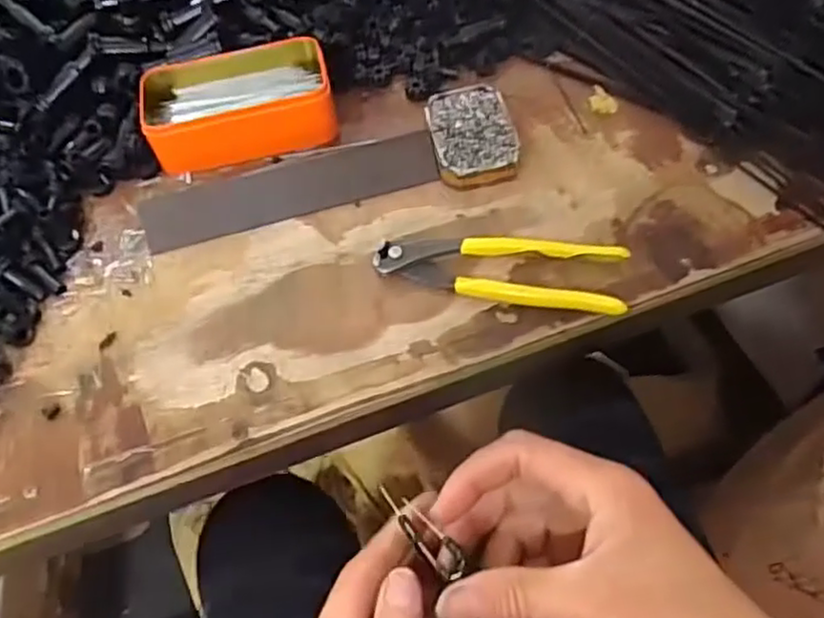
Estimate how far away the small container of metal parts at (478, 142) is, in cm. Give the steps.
Edges: (461, 87), (486, 184)
True size across the view ≈ 7.5 cm
Size in the image = √((486 − 461)² + (184 − 87)²) = 100 px
Focal length ≈ 690 px
Distance = focal length × true size / size in the image = 690 × 7.5 / 100 = 51.8 cm
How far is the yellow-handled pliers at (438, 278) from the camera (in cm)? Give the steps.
Edges: (380, 274), (611, 295)
True size across the view ≈ 15.3 cm
Size in the image = √((611 − 380)² + (295 − 274)²) = 232 px
Distance = focal length × true size / size in the image = 690 × 15.3 / 232 = 45.5 cm
